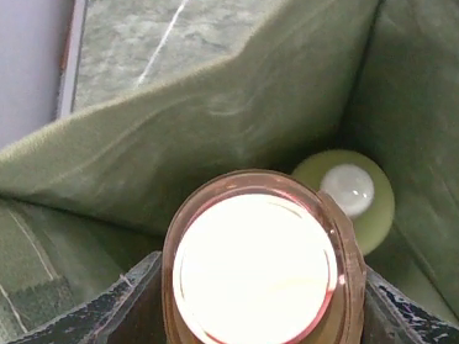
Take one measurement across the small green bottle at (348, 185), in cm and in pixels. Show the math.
True span: about 6.9 cm
Opposite edges: (319, 153), (389, 231)
Apparent span = sqrt((389 - 319)^2 + (231 - 153)^2) = 105 px
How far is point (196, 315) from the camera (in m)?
0.12
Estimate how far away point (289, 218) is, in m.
0.13
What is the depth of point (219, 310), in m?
0.12
